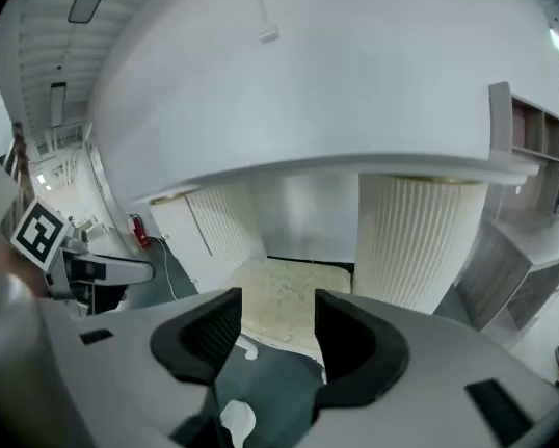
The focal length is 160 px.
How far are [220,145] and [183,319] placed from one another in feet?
3.41

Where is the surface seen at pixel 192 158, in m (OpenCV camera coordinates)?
(-0.630, -0.466, 0.987)

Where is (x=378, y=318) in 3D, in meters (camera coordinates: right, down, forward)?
(0.048, 0.047, 0.064)

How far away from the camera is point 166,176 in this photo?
1132 mm

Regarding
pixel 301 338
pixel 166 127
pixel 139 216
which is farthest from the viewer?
pixel 139 216

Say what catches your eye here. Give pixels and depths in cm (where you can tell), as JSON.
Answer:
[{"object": "fluted pedestal", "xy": [416, 242]}, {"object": "stool", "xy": [292, 297], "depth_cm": 38.5}]

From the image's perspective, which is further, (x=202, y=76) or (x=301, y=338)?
(x=202, y=76)

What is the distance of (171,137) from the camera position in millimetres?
943

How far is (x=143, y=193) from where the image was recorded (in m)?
1.33

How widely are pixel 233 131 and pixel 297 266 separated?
0.83m

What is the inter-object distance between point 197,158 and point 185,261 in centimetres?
78.0

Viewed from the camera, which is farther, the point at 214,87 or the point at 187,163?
the point at 187,163

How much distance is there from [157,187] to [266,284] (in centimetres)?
144.8

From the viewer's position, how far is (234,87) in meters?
0.69

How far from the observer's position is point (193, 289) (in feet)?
3.27

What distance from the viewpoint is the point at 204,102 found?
2.514 feet

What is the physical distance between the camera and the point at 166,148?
39.33 inches

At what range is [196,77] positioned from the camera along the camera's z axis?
688 mm
